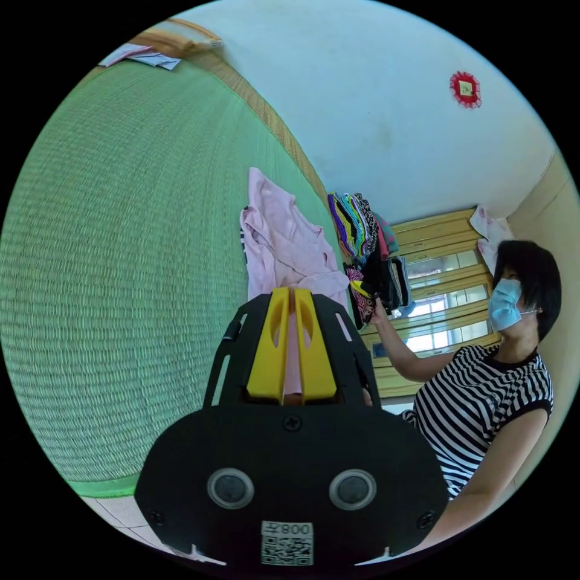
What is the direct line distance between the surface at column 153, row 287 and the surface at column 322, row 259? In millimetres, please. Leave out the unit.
565
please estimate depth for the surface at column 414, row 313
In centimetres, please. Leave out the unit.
162
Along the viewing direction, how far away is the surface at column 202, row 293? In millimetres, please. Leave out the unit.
180
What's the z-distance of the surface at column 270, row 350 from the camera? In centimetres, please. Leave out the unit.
8
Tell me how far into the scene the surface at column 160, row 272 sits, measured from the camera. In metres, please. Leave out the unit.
0.14
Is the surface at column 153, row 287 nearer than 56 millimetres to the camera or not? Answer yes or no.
No
